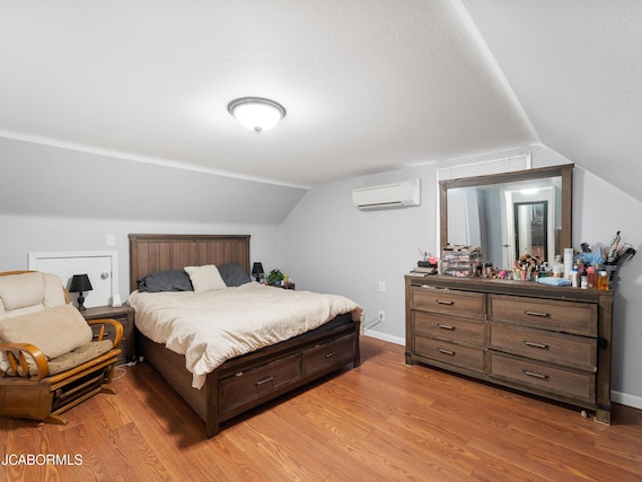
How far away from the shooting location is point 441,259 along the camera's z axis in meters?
3.30

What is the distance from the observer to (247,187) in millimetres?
4139

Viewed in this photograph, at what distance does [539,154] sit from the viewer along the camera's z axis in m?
2.82

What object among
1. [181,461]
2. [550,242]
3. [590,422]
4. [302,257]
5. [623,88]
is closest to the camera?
[623,88]

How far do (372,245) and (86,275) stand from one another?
3.28m

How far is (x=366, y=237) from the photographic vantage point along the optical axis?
411 cm

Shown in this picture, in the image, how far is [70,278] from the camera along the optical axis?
3269 mm

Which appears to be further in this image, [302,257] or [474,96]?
[302,257]

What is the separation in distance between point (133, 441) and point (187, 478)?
56 centimetres

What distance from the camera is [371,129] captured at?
2.42 metres

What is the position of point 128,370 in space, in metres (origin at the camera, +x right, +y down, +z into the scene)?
(-1.93, 1.30, 3.05)

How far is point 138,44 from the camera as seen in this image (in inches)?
52.3

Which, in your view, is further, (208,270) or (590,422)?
(208,270)

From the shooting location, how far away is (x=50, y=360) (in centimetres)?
224

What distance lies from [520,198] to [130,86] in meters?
3.24

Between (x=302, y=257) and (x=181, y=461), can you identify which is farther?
(x=302, y=257)

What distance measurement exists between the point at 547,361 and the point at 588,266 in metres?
0.81

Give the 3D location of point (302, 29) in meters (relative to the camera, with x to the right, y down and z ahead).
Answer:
(-0.07, -0.86, 1.25)

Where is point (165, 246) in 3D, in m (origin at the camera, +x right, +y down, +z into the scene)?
(-2.03, 0.07, 3.98)

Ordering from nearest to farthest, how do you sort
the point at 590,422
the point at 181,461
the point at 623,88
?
the point at 623,88 → the point at 181,461 → the point at 590,422

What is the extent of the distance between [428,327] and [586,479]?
148 cm

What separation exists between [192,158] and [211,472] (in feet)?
8.79

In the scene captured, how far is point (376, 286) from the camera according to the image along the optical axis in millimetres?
4026
